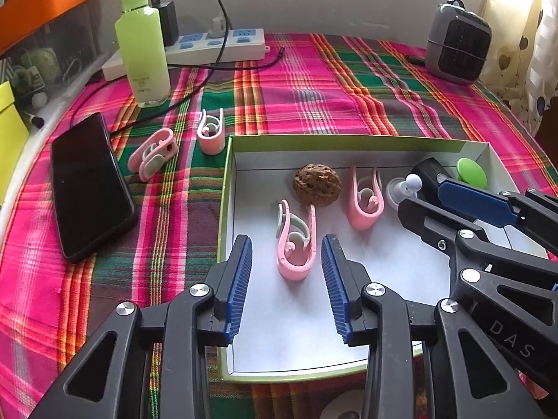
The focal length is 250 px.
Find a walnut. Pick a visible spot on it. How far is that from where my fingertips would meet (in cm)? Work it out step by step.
Where the fingertips would meet: pixel (285, 243), depth ≈ 13.1 cm
Walnut: pixel (318, 184), depth ≈ 15.7 cm
Ahead = object depth - fingertip depth = 15.7 - 13.1 = 2.6 cm
Right of the fingertips ≈ 2.0 cm
Down from the fingertips ≈ -3.0 cm
Total distance = √(ahead² + right² + down²) = √(2.6² + 2.0² + (-3.0)²) = 4.4 cm
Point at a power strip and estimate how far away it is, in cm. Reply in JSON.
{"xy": [216, 43], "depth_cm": 30.8}
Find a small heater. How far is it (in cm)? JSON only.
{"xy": [458, 43], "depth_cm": 28.6}
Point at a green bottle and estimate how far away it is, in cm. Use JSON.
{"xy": [143, 43], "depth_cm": 19.4}
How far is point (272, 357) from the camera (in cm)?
11.1
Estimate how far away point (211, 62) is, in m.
0.307
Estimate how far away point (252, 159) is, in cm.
18.2
